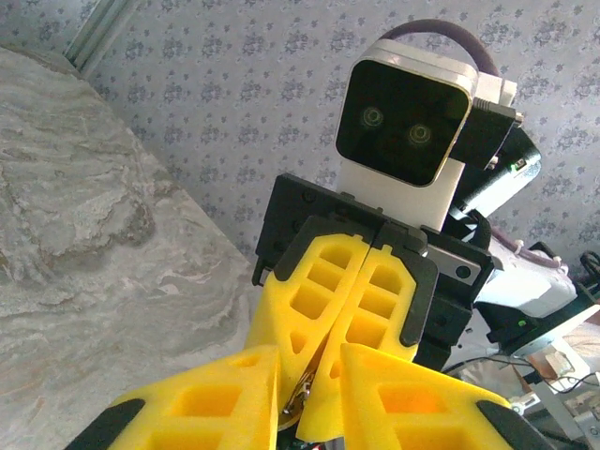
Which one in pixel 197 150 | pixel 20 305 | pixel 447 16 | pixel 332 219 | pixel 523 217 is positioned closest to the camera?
pixel 332 219

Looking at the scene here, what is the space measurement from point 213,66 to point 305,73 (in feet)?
0.629

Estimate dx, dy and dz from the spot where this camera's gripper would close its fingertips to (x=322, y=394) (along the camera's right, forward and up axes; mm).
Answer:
(3, 1, -8)

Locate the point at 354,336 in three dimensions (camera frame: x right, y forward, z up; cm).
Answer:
(1.5, 11.2, -3.4)

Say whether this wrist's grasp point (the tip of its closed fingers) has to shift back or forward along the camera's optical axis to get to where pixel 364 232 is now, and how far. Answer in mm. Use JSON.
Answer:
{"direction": "forward", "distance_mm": 50}

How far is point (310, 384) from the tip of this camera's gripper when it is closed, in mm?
9

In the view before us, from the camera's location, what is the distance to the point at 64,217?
0.496 metres

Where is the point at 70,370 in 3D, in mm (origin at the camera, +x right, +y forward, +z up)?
(-248, 385, -154)

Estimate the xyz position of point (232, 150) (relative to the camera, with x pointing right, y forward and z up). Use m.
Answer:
(-0.153, 0.786, 0.160)

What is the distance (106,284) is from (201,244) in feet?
0.732

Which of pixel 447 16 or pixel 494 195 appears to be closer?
pixel 494 195

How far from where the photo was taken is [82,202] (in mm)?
535

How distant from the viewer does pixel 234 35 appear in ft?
2.347

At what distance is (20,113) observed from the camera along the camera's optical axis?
0.550 m

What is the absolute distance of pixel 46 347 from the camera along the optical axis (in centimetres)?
38.2

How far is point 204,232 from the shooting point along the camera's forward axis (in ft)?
2.383

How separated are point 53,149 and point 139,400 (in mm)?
625

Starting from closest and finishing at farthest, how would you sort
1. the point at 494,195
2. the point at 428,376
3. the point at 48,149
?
the point at 428,376, the point at 494,195, the point at 48,149

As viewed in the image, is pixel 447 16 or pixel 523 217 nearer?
pixel 447 16

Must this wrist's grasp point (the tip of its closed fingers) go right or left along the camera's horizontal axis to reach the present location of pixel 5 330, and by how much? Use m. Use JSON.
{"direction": "left", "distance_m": 0.300}

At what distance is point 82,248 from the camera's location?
0.489 m

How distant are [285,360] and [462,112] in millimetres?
96

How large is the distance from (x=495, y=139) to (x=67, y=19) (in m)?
0.849

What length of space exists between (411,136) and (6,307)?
0.440m

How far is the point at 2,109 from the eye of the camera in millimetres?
532

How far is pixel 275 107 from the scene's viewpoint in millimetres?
740

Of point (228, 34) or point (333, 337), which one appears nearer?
point (333, 337)
